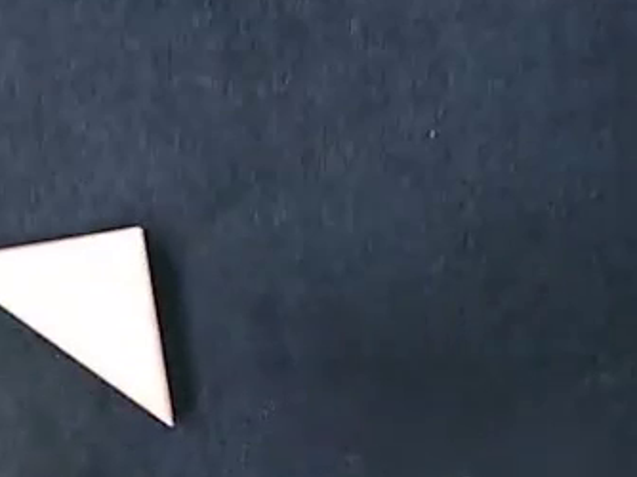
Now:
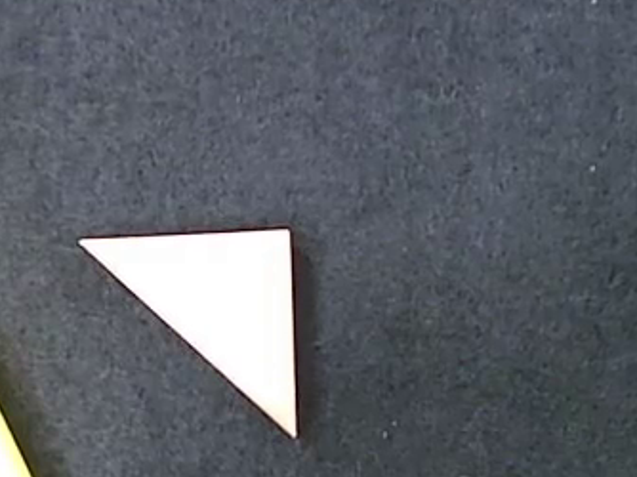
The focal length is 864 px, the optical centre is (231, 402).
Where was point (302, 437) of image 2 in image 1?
[181, 427]
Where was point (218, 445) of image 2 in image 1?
[104, 443]
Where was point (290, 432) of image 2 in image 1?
[168, 422]
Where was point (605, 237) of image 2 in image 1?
[452, 203]
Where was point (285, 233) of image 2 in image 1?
[137, 231]
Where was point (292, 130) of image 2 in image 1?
[137, 133]
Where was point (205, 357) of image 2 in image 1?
[80, 361]
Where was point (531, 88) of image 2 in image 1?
[362, 67]
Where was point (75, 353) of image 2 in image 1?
out of view
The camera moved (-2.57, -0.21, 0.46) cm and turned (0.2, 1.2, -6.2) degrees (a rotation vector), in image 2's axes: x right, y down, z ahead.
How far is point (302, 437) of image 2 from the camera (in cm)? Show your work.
Same point in image 1: (181, 427)
Lens distortion: small
Without the rotation = (181, 427) rotated by (-0.2, -1.2, 6.2) degrees = (160, 424)
Shift in x = 160 - 302 = -142 px
Pixels from centre = 160 - 231 = -71 px
Depth = (focal length · move right - pixels from centre · move ahead) / shift = (864 · (-2.57) - (-71) · 0.46) / (-142) = (-2220.48 - (-32.66)) / (-142) = -2187.82 / (-142) = 15.4 cm
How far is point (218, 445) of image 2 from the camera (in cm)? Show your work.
Same point in image 1: (104, 443)
Lens distortion: small
Without the rotation = (104, 443) rotated by (-0.2, -1.2, 6.2) degrees = (82, 431)
Shift in x = 82 - 218 = -136 px
Pixels from centre = 82 - 231 = -149 px
Depth = (focal length · move right - pixels from centre · move ahead) / shift = (864 · (-2.57) - (-149) · 0.46) / (-136) = (-2220.48 - (-68.54)) / (-136) = -2151.94 / (-136) = 15.8 cm
